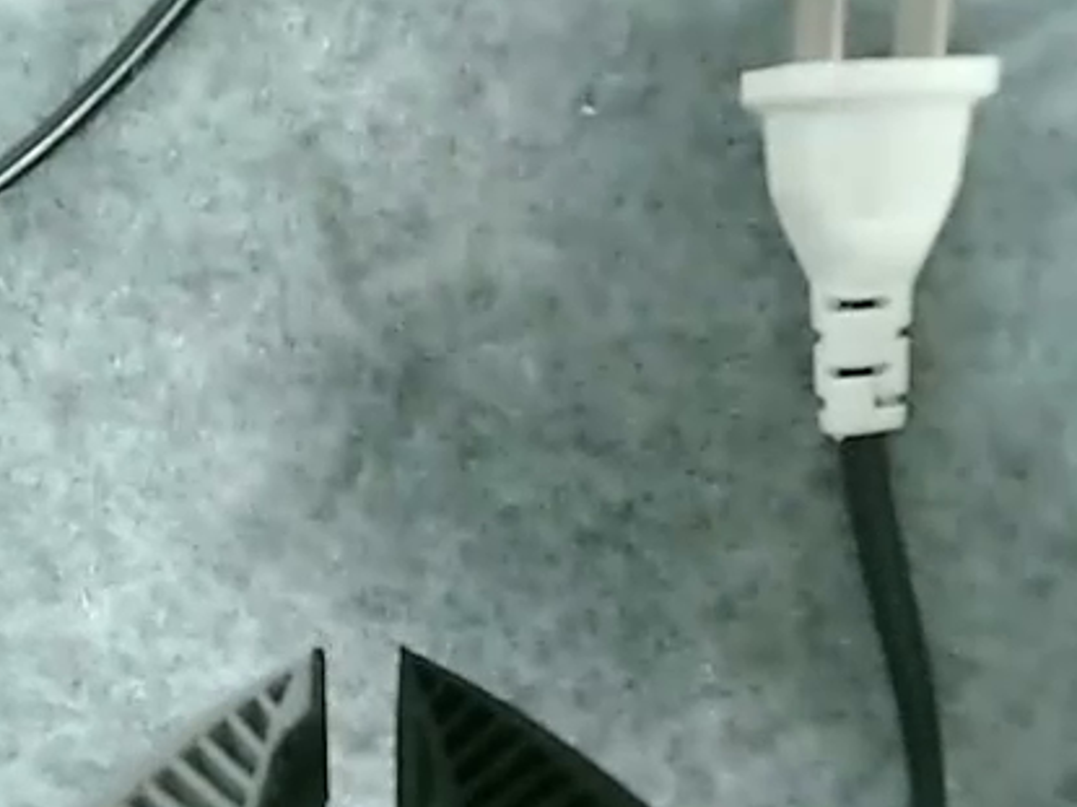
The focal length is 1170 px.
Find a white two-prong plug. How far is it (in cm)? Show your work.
Pixel: (862, 133)
Edges: (764, 126), (962, 181)
Apparent size = √((962 − 764)² + (181 − 126)²) = 205 px
True size ≈ 2.1 cm
Distance from the camera = focal length × true size / apparent size = 1170 × 2.1 / 205 = 12.0 cm
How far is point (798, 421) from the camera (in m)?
0.134
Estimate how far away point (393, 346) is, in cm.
14.6
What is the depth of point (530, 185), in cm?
14.0
